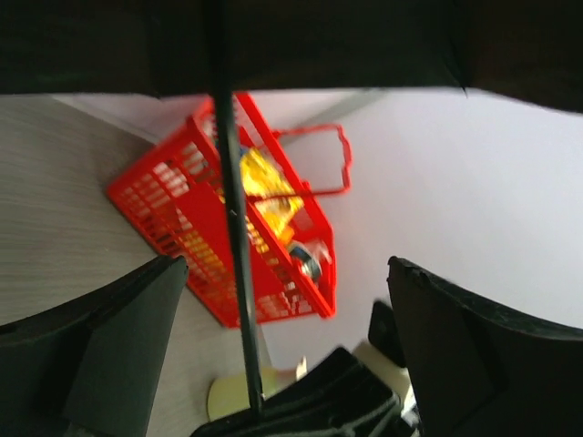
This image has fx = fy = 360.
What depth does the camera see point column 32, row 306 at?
Approximately 433 mm.
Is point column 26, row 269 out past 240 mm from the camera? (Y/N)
Y.
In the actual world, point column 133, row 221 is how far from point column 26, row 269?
Approximately 201 mm.
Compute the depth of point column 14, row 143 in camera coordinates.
Approximately 495 mm.
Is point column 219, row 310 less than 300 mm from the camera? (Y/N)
N.
